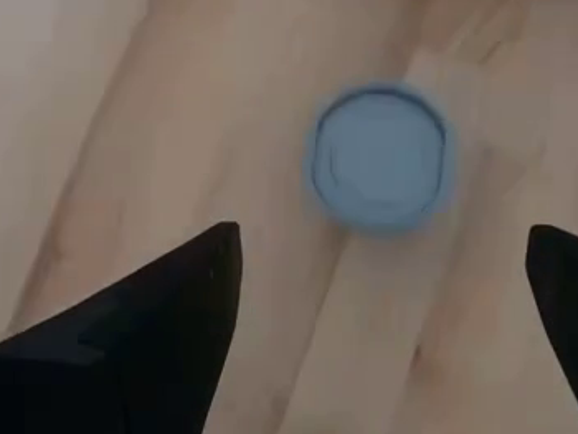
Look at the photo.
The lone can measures 2.4in across.
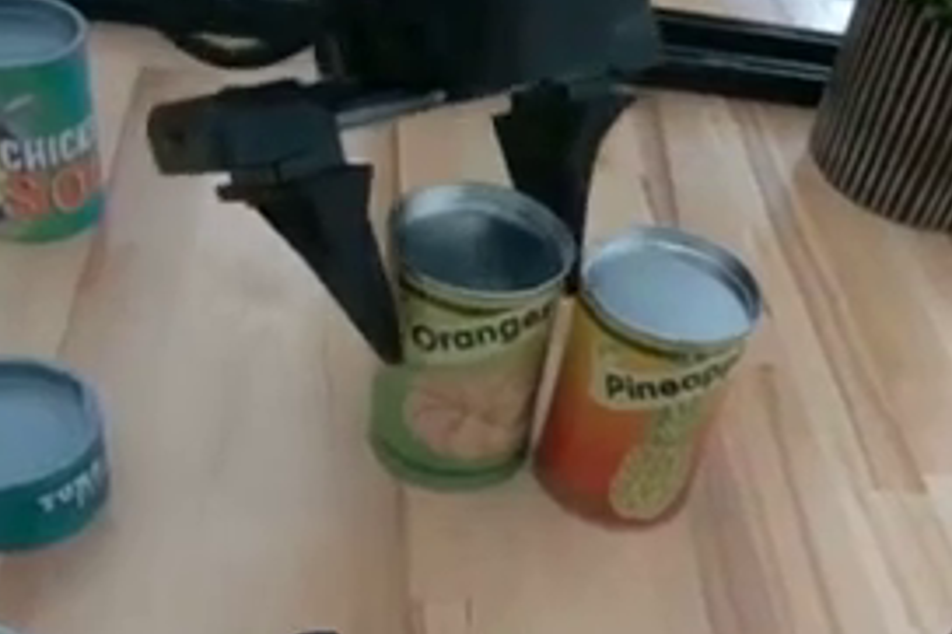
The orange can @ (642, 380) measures 2.4in across.
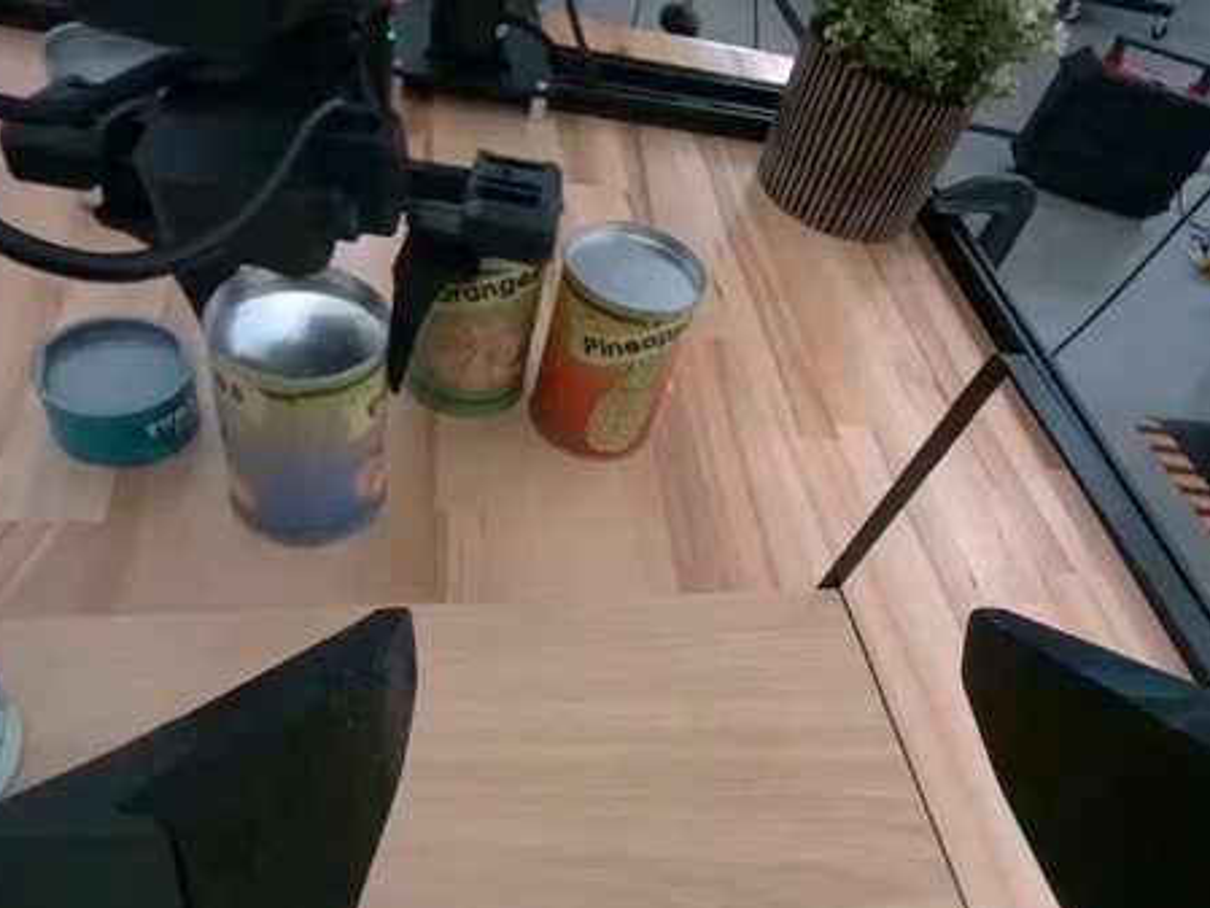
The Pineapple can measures 2.4in across.
